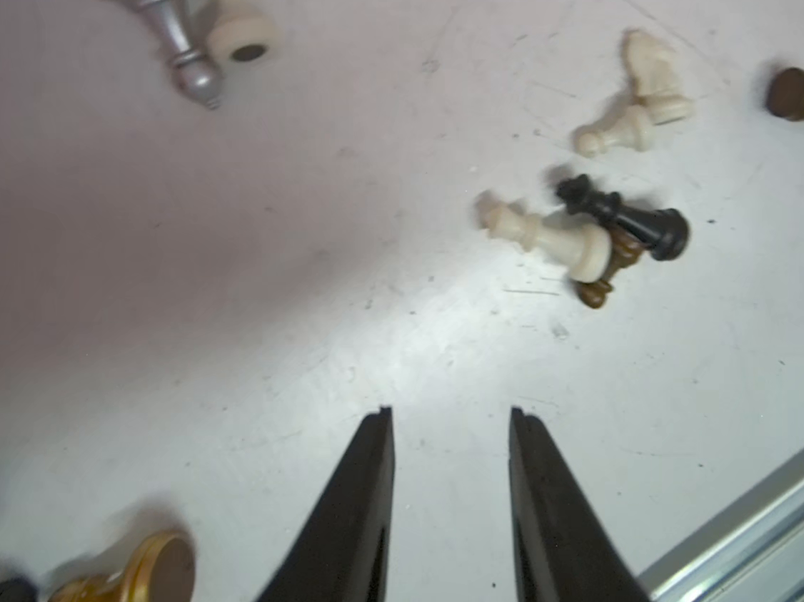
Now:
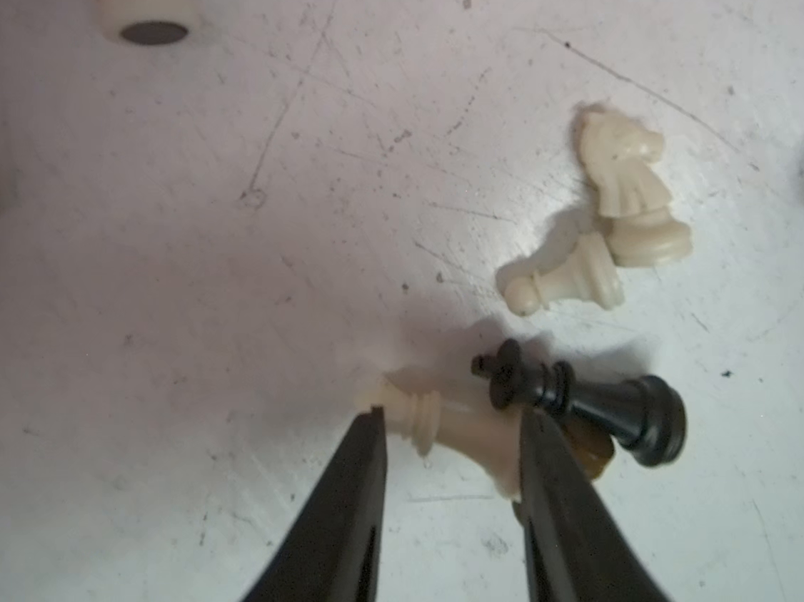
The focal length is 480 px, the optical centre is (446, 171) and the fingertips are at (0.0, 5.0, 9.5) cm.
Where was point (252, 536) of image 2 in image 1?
[401, 305]
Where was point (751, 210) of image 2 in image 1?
[725, 110]
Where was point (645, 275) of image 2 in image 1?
[662, 145]
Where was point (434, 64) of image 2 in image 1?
out of view
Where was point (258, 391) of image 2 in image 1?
[417, 197]
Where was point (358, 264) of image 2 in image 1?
[488, 117]
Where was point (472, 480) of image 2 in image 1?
[548, 280]
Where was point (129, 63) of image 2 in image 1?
out of view
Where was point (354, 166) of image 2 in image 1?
[491, 53]
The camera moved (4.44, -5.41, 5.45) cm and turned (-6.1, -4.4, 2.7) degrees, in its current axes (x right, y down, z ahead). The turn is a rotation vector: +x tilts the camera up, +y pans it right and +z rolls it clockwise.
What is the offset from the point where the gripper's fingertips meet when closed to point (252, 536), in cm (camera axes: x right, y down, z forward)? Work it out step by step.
Same point in image 1: (401, 305)
Lens distortion: small
Without the rotation = (401, 305) rotated by (6.1, 4.4, -2.7) degrees = (444, 252)
Shift in y = 252 - 536 = -284 px
Pixels from centre = 252 - 171 = 81 px
Depth = (focal length * move down - pixels from centre * move ahead) / shift = (480 * (-5.41) - 81 * 5.45) / (-284) = (-2596.8 - 441.45) / (-284) = -3038.25 / (-284) = 10.7 cm
Right of the camera: about -4.4 cm
Down from the camera: about 7.6 cm
From the fingertips = (right, down, depth) - fingertips = (-4.4, 7.6, 10.7) - (0.0, 5.0, 9.5) = (-4.4, 2.6, 1.2) cm
Is that point where the fingertips would close? no
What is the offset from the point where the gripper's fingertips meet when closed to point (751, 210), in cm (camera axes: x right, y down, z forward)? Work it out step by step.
Same point in image 1: (725, 110)
Lens distortion: small
Without the rotation = (725, 110) rotated by (6.1, 4.4, -2.7) degrees = (779, 38)
Shift in y = 38 - 210 = -172 px
Pixels from centre = 38 - 171 = -133 px
Depth = (focal length * move down - pixels from centre * move ahead) / shift = (480 * (-5.41) - (-133) * 5.45) / (-172) = (-2596.8 - (-724.85)) / (-172) = -1871.95 / (-172) = 10.9 cm
Right of the camera = (x - centre x) * depth / focal length = (751 - 446) * 10.9 / 480 = 6.9 cm
Down from the camera = (y - centre y) * depth / focal length = (210 - 171) * 10.9 / 480 = 0.9 cm
From the fingertips = (right, down, depth) - fingertips = (6.9, 0.9, 10.9) - (0.0, 5.0, 9.5) = (6.9, -4.1, 1.4) cm
Is that point where the fingertips would close? no
